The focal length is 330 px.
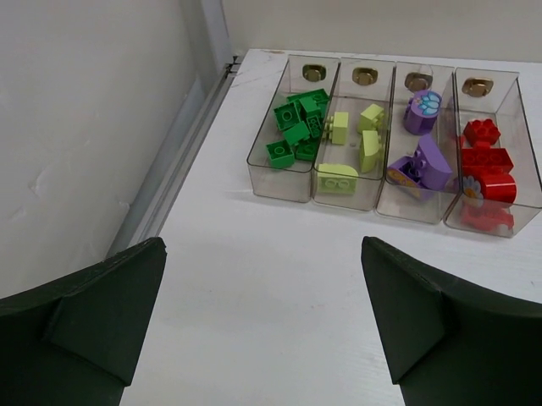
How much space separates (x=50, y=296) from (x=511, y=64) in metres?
0.71

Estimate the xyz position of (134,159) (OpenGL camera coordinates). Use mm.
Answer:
(-209, 73, -496)

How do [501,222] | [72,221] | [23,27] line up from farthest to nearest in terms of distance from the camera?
[72,221]
[501,222]
[23,27]

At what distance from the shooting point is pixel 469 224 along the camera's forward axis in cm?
36.8

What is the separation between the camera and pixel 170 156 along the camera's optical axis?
1.869 feet

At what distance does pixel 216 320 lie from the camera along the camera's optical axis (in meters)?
0.34

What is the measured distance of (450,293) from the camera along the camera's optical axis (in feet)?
0.27

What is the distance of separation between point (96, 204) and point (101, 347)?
376 mm

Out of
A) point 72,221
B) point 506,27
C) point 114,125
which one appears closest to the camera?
point 72,221

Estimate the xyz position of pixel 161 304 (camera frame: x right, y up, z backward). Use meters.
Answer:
(-0.121, -0.104, -0.356)

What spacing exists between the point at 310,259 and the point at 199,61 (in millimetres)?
515

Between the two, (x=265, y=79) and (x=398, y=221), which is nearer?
(x=398, y=221)

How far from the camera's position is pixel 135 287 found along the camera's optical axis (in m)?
0.12

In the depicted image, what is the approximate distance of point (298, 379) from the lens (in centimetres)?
30.4

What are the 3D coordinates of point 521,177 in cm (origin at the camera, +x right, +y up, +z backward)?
(28.5, 3.5, -37.6)

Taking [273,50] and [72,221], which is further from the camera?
[273,50]

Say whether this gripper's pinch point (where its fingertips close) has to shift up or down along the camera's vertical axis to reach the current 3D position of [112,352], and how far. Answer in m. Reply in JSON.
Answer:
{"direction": "down", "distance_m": 0.029}

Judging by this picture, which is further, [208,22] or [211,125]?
[208,22]

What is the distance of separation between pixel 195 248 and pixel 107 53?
0.874ft

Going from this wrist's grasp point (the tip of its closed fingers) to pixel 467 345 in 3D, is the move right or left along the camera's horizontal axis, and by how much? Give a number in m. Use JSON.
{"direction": "right", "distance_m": 0.046}

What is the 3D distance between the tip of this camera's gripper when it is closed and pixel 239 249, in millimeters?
243

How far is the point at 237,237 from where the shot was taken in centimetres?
39.8

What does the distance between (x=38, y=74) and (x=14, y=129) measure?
61 millimetres

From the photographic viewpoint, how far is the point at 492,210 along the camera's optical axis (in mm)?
339

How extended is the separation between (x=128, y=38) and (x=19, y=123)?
21.0cm

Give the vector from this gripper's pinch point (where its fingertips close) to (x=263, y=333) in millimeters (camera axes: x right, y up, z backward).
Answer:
(-4, -110, -180)

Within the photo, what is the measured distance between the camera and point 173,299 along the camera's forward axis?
0.36 meters
